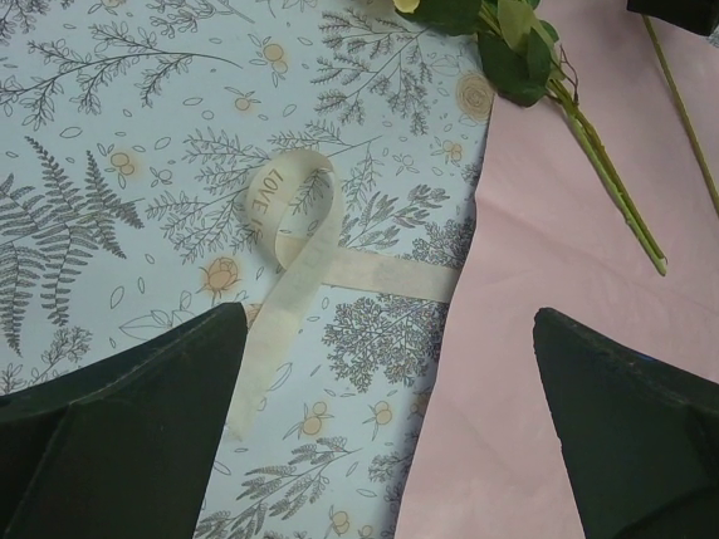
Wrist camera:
<question>How far into the scene is the looped cream ribbon, counting from the camera? No need to be exact.</question>
<answer>About 30 centimetres.</answer>
<question>can u tell if the looped cream ribbon is left or right of gripper</question>
<answer>Left.</answer>
